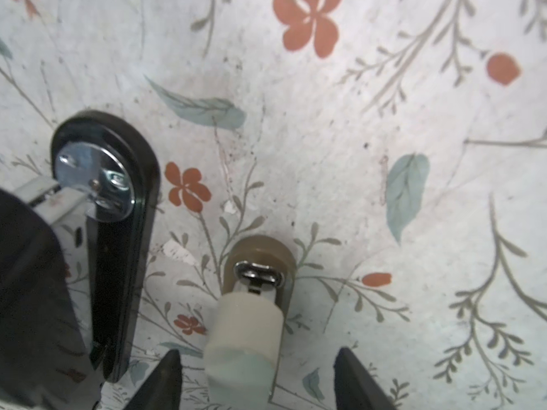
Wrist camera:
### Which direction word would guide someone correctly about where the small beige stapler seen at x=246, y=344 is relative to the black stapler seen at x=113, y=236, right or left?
right

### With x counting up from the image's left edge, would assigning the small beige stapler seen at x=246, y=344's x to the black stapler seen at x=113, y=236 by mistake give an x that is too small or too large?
too large

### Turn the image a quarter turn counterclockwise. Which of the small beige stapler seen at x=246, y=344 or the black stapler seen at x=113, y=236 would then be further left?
the black stapler

